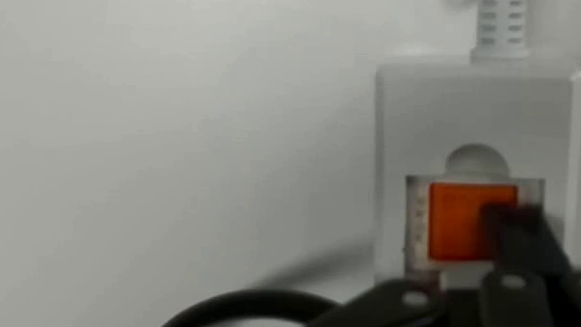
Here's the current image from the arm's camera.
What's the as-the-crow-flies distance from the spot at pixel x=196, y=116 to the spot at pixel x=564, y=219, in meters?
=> I get 0.110 meters.
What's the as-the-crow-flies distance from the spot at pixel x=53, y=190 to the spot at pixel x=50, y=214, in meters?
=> I get 0.008 meters.
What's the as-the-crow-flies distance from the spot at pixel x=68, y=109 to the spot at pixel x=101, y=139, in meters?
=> I get 0.013 meters.
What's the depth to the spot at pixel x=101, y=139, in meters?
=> Depth: 0.224 meters.
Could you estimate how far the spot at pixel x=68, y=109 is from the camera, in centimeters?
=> Looks like 22.5 centimeters.
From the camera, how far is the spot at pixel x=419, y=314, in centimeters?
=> 11.4 centimeters from the camera.
